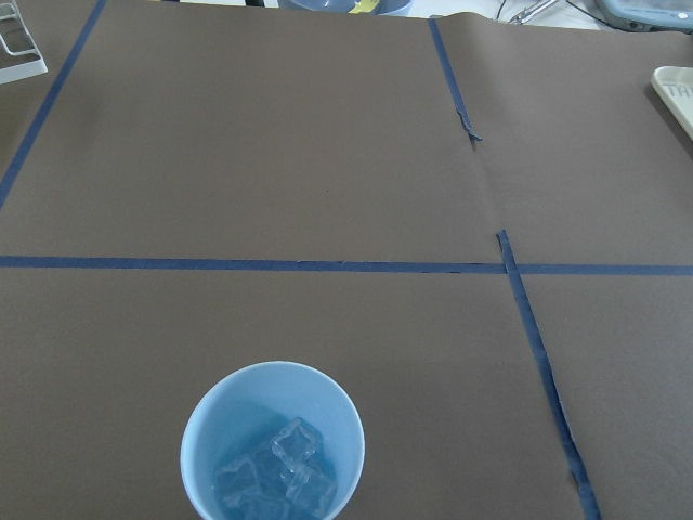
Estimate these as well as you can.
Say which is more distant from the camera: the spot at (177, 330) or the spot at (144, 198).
I think the spot at (144, 198).
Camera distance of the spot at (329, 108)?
It's roughly 50.2 centimetres from the lens.
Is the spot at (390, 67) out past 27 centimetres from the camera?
Yes
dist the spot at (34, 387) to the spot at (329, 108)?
Close to 34.8 centimetres.
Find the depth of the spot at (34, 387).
I'd say 30.6 centimetres.
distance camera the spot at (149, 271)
36.5 centimetres or so.
